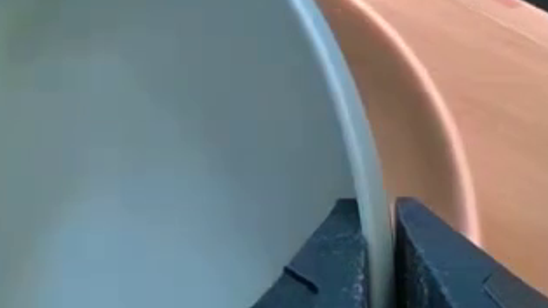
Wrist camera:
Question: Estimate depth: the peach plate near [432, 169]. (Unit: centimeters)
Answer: About 15.8 centimeters.

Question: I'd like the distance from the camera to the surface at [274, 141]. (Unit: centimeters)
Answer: It's about 12.4 centimeters away.

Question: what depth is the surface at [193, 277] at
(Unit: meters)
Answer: It's roughly 0.149 meters from the lens.

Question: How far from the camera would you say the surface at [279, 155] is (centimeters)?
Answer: About 12.3 centimeters from the camera.

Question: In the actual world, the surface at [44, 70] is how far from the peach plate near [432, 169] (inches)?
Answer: I'd say 4.8 inches.

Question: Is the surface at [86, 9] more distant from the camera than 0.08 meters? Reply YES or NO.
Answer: YES.

